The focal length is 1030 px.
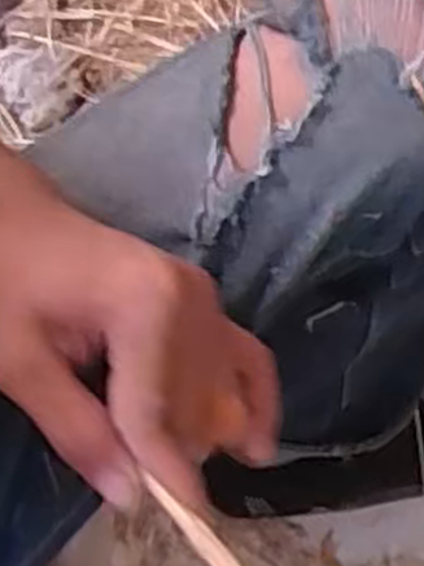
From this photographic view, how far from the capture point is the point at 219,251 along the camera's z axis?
0.439 meters

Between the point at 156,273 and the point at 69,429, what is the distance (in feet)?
0.206

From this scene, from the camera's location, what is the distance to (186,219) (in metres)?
0.435

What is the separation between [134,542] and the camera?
0.890m

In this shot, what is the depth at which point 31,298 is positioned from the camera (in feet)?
1.241

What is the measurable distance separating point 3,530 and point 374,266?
22.5 centimetres

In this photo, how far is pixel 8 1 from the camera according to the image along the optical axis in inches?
43.14

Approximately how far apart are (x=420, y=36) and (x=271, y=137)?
0.235 ft

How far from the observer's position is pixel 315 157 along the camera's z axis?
0.414m

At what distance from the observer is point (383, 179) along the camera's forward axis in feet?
1.360

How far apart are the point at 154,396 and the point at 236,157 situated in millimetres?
112

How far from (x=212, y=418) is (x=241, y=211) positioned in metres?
0.089

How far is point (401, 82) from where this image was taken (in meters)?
0.397

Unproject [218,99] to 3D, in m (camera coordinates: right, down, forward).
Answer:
(0.003, -0.077, 0.428)

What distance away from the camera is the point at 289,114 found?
16.04 inches

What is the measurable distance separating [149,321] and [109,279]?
25 mm

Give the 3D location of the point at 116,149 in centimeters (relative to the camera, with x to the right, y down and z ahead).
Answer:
(-4.2, -5.9, 46.0)

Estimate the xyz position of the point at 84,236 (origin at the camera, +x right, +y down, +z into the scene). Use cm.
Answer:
(-4.8, -1.8, 40.0)
